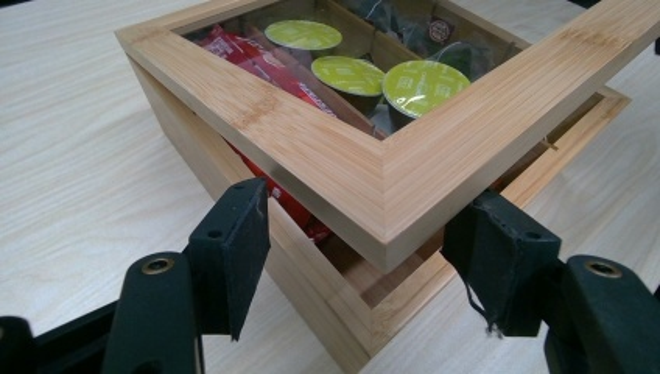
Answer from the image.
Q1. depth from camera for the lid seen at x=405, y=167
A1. The distance between the lens and the lid seen at x=405, y=167 is 7.7 centimetres.

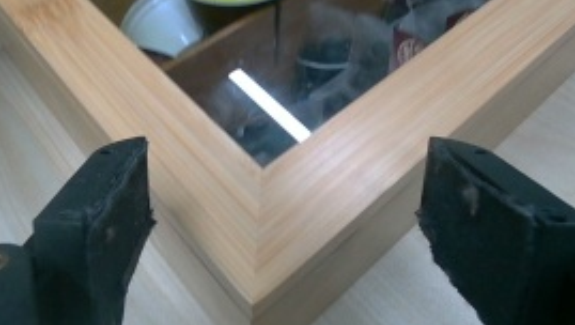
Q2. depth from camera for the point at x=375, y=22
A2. The distance between the lens and the point at x=375, y=22 is 16.2 centimetres.

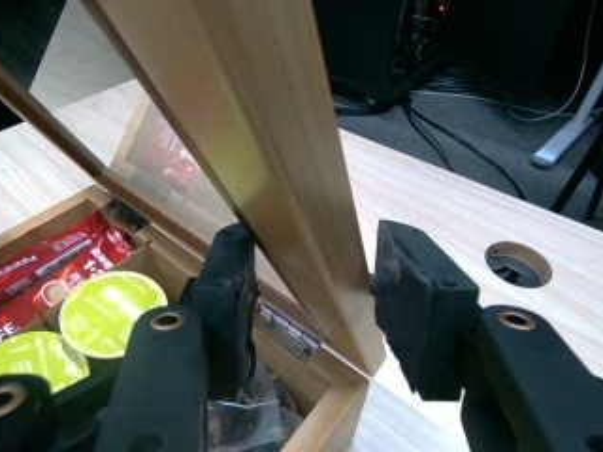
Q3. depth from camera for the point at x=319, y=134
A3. The distance between the lens and the point at x=319, y=134 is 6.6 centimetres.

